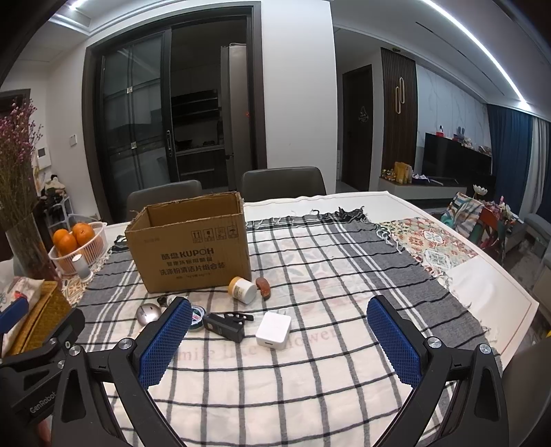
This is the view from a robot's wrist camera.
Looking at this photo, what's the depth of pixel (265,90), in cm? 128.7
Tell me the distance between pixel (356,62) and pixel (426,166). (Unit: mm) 1997
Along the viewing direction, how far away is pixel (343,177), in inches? 147.9
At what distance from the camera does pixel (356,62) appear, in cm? 234.8
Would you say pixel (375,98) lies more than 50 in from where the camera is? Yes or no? Yes.
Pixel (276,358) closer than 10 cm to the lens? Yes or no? No.
